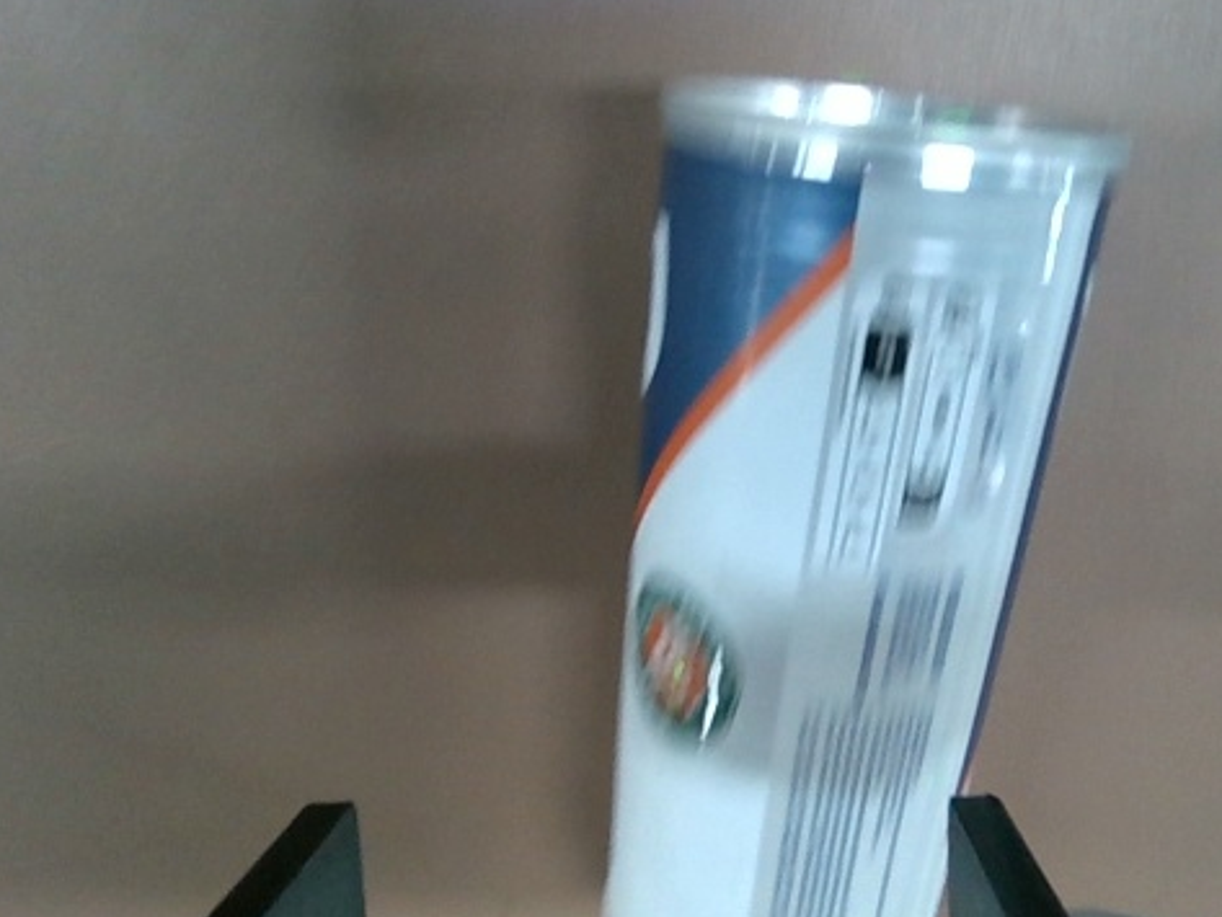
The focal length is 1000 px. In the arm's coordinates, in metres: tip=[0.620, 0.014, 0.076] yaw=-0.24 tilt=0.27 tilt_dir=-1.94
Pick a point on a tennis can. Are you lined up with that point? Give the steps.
Tennis can: pixel (846, 605)
Going straight down, the gripper lands at: (663, 749)
Gap right in the picture ≈ 0.031 m
Gap up in the picture ≈ 0.033 m
Picture right, in the arm's axes = (cos(yaw), sin(yaw)) = (cos(-0.24), sin(-0.24)) = (0.971, -0.238)
Picture up, in the arm's axes = (-sin(yaw), cos(yaw)) = (0.238, 0.971)
Move = gap right · picture right + gap up · picture up = 0.031 · (0.971, -0.238) + 0.033 · (0.238, 0.971) = (0.038, 0.025) m
Target = tip + move = (0.620, 0.014) + (0.038, 0.025) = (0.658, 0.039) m
Distance to move = √(0.038² + 0.025²) = 0.045 m
Lined up (within 0.02 m)? 0.045 ≥ 0.02, so no
